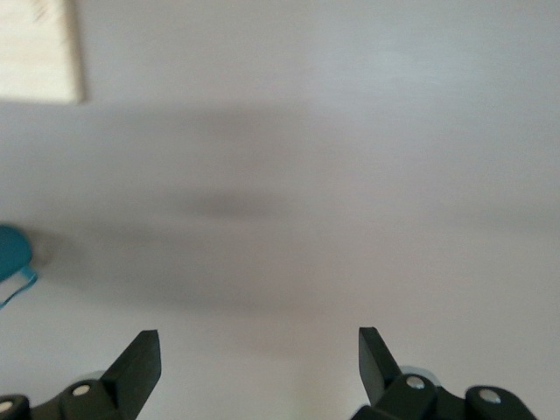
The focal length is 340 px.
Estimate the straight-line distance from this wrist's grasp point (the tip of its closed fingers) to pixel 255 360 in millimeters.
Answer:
401

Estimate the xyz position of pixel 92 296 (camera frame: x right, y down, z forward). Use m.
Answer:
(-0.288, 0.129, 0.509)

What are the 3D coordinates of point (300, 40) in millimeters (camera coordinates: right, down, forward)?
(20, -188, 372)

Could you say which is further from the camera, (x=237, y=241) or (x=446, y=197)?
(x=237, y=241)

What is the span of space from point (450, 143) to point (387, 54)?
0.416ft

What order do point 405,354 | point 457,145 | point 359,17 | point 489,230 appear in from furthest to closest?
point 405,354 > point 489,230 > point 457,145 > point 359,17

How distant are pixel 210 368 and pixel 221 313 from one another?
0.109 meters

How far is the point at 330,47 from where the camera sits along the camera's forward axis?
1.220 ft

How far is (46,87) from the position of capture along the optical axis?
393 mm

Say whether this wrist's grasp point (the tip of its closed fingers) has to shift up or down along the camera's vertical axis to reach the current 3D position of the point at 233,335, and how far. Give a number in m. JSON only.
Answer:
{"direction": "down", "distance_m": 0.129}

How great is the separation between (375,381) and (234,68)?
35.9cm

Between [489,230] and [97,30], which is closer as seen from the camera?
[97,30]

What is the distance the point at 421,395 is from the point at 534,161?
0.408m

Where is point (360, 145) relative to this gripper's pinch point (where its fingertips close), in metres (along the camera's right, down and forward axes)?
(0.105, -0.138, 0.241)

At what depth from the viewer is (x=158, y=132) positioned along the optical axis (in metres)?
0.418

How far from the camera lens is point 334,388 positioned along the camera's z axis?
0.531 metres

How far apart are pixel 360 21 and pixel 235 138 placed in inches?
7.47

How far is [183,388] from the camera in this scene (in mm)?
554

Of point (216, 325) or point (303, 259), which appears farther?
point (216, 325)

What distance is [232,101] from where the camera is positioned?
15.70 inches

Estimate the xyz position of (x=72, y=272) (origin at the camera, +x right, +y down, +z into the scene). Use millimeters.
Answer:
(-311, 91, 497)

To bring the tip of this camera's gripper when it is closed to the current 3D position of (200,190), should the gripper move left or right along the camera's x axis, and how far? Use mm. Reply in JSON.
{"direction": "left", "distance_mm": 95}

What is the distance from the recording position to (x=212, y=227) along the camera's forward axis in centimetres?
45.5

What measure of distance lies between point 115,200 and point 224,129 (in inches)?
7.09

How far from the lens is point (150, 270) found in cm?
48.5

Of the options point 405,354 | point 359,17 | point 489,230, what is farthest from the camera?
point 405,354

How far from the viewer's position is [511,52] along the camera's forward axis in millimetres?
359
